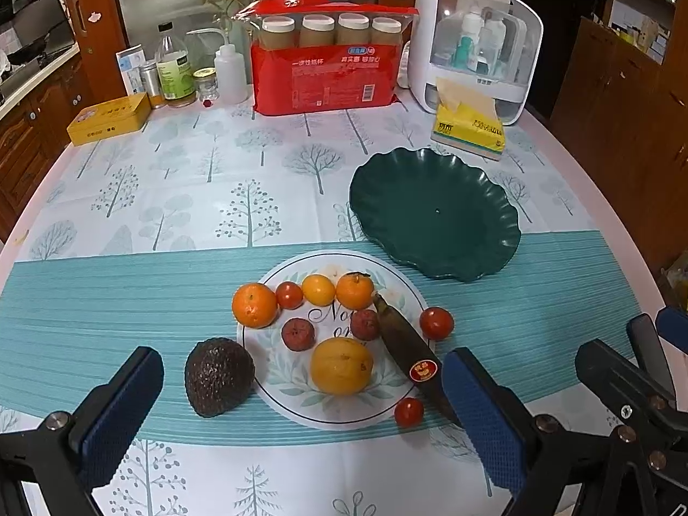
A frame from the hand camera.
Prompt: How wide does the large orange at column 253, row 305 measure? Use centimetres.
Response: 4.4

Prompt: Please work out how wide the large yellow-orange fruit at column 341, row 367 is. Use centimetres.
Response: 5.4

